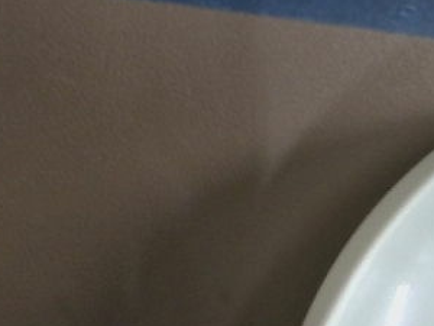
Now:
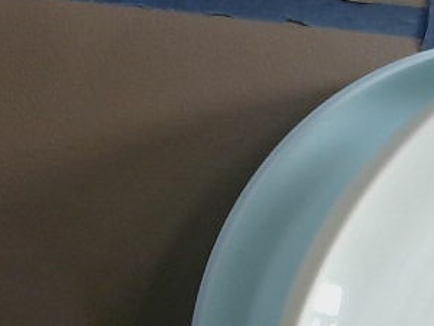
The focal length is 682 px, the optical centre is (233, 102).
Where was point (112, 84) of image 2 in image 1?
out of view
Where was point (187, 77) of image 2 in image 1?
out of view
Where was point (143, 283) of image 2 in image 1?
out of view
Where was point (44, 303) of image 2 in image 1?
out of view
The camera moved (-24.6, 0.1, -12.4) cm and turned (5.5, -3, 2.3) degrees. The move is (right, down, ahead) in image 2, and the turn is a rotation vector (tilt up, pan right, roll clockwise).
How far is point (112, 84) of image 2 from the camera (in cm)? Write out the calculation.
Same point in image 1: out of view, so can't triangulate
Depth by eye ≈ 19.6 cm
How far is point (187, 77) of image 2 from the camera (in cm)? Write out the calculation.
Same point in image 1: out of view, so can't triangulate
Depth by eye ≈ 20.1 cm
